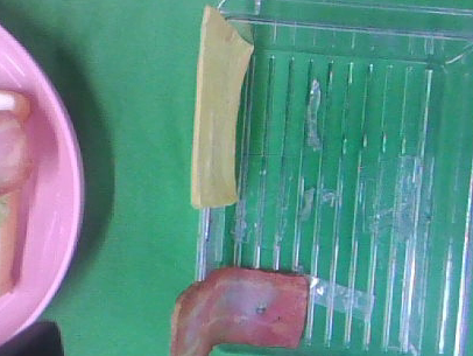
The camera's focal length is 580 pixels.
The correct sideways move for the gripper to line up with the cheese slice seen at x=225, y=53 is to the left.
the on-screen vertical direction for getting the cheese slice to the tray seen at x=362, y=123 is down
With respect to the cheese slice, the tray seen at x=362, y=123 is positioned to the right in the frame.
